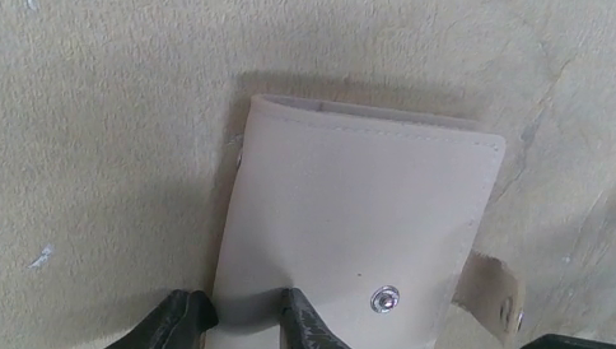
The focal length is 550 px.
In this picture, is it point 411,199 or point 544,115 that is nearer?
point 411,199

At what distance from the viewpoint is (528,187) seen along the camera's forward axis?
19.4 centimetres

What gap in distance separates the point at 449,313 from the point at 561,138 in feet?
0.236

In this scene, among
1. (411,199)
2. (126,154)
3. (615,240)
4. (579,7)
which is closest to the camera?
(126,154)

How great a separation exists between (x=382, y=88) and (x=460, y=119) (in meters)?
0.031

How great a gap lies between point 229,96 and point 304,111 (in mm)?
19

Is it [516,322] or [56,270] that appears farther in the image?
[516,322]

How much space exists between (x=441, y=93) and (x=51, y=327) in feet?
0.408

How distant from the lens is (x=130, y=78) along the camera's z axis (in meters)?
0.122

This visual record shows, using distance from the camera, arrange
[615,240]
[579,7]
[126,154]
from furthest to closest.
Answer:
[615,240] → [579,7] → [126,154]

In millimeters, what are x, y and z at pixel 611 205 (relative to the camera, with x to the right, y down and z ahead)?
(117, 12, 219)

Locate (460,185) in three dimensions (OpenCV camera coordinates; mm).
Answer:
(42, 3, 154)

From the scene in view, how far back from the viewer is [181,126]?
0.429ft

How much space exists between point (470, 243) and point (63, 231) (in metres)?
0.115

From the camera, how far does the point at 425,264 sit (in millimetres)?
161

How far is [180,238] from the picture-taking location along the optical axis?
0.462 ft

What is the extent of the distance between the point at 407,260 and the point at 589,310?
0.423ft

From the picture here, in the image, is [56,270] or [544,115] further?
[544,115]

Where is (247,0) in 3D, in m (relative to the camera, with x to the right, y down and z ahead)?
(-0.014, -0.040, 0.128)

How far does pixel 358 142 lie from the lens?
13.7cm

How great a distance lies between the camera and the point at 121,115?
12.3 cm

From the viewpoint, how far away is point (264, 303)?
146mm

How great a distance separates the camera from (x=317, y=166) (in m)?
0.136
